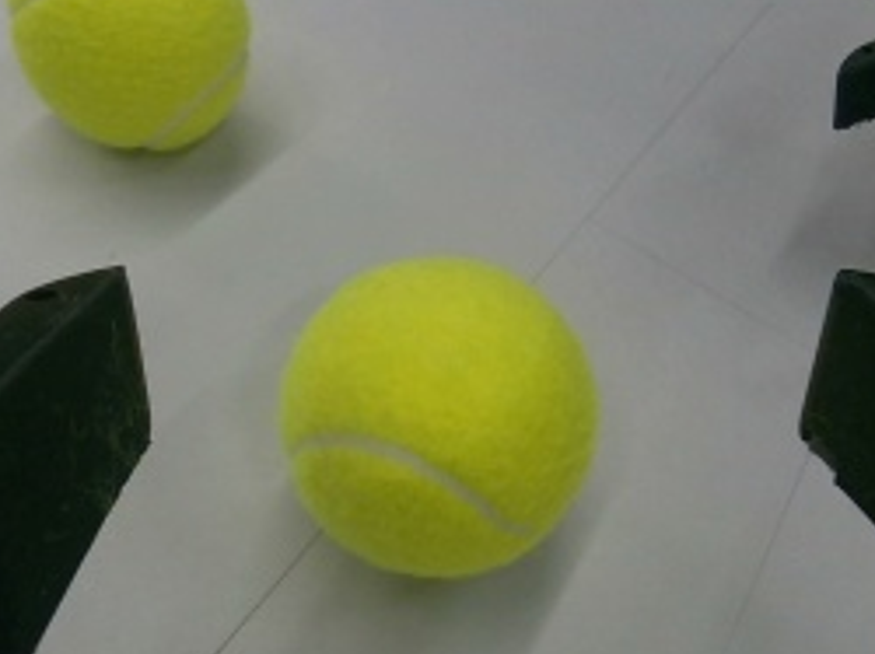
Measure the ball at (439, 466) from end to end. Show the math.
True size ≈ 6.1 cm
Opposite edges: (439, 260), (439, 578)
Apparent size = 578 - 260 = 318 px
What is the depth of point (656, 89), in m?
0.299
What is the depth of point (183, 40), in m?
0.200
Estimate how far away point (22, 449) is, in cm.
7.1
